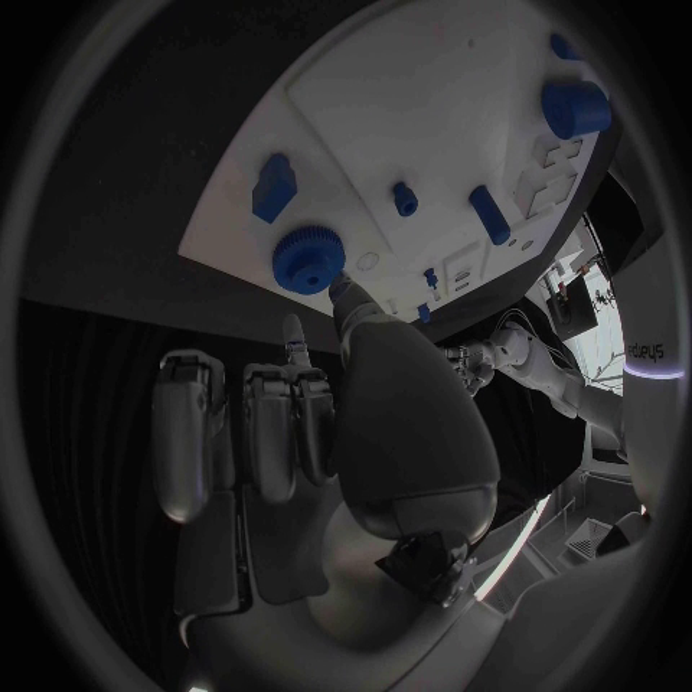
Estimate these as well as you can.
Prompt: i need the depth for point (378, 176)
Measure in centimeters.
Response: 9.3cm.

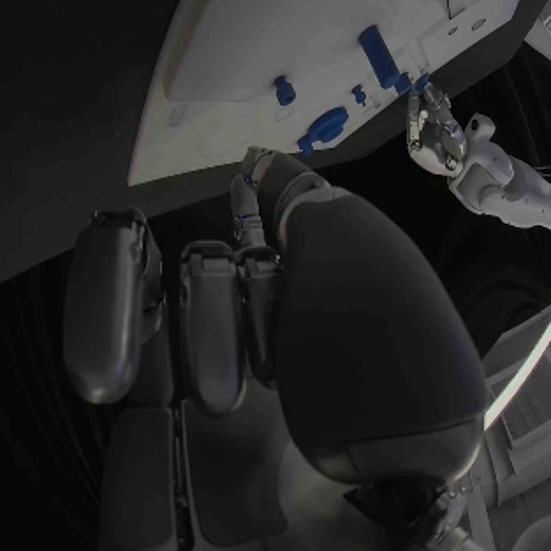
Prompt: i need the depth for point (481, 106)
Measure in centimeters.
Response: 79.4cm.

